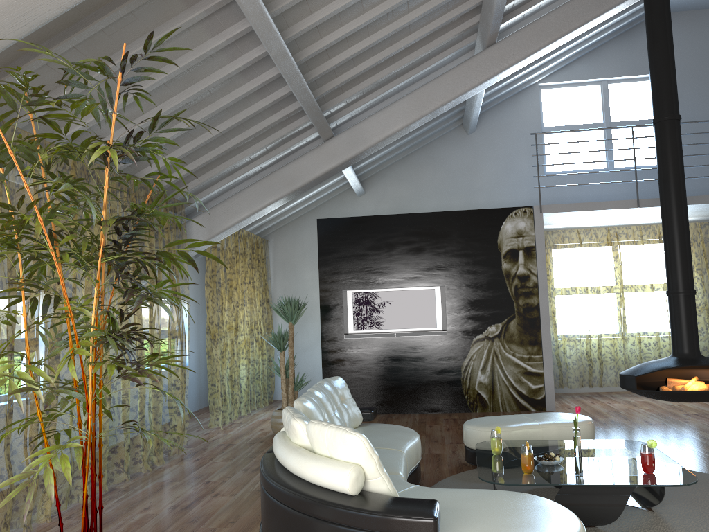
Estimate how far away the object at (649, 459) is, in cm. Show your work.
Edge pixels: (649, 440), (647, 473)
Physical size ≈ 19.6 cm
Apparent size = √((649 − 647)² + (473 − 440)²) = 33 px
Focal length ≈ 610 px
Depth = focal length × physical size / apparent size = 610 × 19.6 / 33 = 362.3 cm
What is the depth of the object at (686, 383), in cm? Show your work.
Edge pixels: (666, 383), (705, 382)
Physical size ≈ 35.8 cm
Apparent size = √((705 − 666)² + (383 − 382)²) = 39 px
Depth = focal length × physical size / apparent size = 610 × 35.8 / 39 = 559.9 cm
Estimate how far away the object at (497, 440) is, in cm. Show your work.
Edge pixels: (496, 427), (498, 455)
Physical size ≈ 18.9 cm
Apparent size = √((498 − 496)² + (455 − 427)²) = 28 px
Depth = focal length × physical size / apparent size = 610 × 18.9 / 28 = 411.8 cm
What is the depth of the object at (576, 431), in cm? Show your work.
Edge pixels: (578, 406), (578, 456)
Physical size ≈ 32.7 cm
Apparent size = 456 − 406 = 50 px
Depth = focal length × physical size / apparent size = 610 × 32.7 / 50 = 398.9 cm
